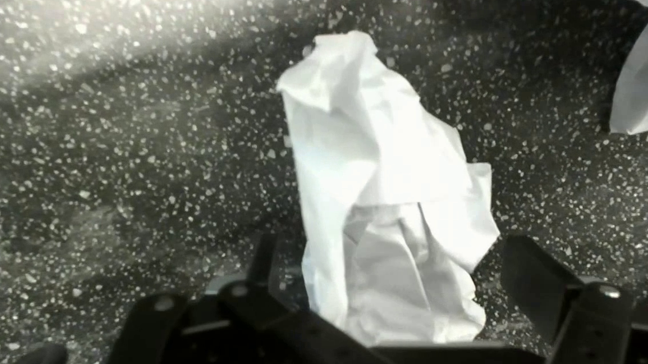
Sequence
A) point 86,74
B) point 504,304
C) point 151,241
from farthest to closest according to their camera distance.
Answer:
point 504,304 → point 151,241 → point 86,74

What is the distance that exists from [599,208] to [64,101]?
0.815 ft

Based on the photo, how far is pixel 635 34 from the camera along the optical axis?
0.598 feet

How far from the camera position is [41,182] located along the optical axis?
17.8cm

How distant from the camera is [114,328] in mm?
208

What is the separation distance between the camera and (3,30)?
157 mm

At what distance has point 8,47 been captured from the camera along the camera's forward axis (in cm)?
15.9

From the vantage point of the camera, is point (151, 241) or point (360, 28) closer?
point (360, 28)

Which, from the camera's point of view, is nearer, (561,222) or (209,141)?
(209,141)

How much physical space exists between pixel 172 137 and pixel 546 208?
0.587 ft

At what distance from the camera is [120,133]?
17.4 cm

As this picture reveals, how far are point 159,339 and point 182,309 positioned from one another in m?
0.012

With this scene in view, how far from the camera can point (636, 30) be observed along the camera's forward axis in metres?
0.182

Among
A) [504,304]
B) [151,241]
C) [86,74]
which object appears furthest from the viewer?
[504,304]

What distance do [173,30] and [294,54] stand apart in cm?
4.8

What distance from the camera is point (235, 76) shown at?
171 millimetres

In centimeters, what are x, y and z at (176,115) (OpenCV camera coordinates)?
(-6.2, -2.8, 17.4)

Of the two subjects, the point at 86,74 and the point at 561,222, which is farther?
the point at 561,222

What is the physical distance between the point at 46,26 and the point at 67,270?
0.108 m

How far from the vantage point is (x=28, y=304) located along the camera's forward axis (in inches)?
7.78

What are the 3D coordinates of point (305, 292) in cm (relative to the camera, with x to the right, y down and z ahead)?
(-1.0, 5.6, 21.1)

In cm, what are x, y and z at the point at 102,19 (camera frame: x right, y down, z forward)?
(-8.4, -6.2, 15.9)

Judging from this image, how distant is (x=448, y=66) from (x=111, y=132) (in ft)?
0.474
